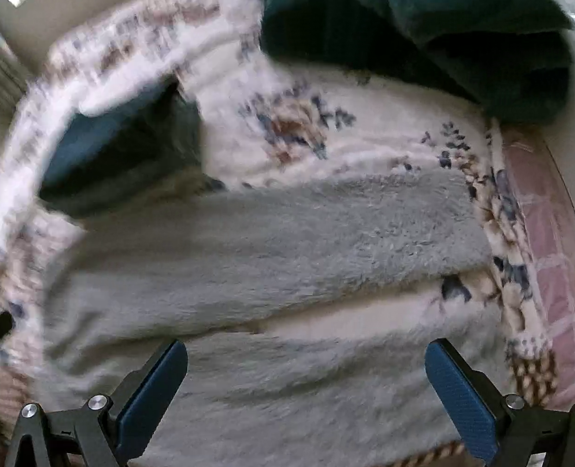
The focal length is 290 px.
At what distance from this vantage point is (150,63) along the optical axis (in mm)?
529

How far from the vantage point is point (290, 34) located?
1.513 feet

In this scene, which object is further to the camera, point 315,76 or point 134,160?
point 315,76

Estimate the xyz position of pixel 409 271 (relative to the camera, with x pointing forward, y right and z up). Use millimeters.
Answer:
(336, 155, -47)

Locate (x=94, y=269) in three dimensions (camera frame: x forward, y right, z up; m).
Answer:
(0.381, -0.316, -0.051)

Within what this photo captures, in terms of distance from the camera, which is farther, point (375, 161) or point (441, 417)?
point (375, 161)

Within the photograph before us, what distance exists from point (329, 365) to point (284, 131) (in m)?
0.34

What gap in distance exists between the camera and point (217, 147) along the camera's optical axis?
0.42 metres

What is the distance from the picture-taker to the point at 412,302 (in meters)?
0.33

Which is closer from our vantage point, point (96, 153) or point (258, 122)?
point (96, 153)

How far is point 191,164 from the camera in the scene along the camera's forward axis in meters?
0.42

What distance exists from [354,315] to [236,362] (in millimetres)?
160

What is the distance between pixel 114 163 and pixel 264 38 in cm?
39.6

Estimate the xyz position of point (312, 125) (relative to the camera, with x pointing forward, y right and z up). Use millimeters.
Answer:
(426, 38, 171)

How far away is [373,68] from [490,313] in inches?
18.89

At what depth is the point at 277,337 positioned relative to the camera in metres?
0.33

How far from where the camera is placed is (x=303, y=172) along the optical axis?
1.305ft

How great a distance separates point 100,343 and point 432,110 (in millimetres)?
681

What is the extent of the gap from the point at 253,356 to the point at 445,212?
33.0 centimetres

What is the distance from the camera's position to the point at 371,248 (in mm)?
353

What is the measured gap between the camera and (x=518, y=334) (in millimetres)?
301
